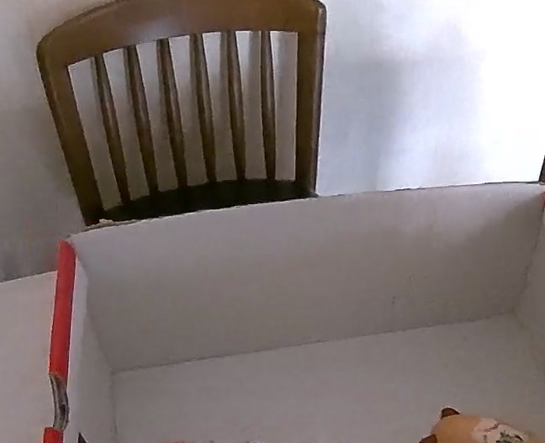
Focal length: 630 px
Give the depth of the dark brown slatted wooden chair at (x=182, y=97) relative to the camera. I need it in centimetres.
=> 102.7
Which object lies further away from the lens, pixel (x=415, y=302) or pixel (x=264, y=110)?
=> pixel (x=264, y=110)
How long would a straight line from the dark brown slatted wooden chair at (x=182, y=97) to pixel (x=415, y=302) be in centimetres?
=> 74.0
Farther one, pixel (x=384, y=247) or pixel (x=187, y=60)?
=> pixel (x=187, y=60)
